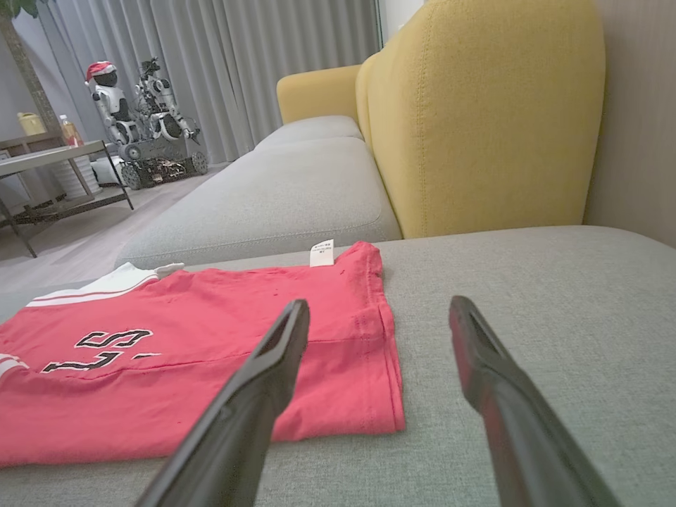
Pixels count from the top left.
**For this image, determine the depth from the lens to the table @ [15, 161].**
176.3 centimetres.

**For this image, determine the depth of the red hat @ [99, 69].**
The depth is 320.3 centimetres.

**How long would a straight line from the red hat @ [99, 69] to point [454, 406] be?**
They're about 400.6 centimetres apart.

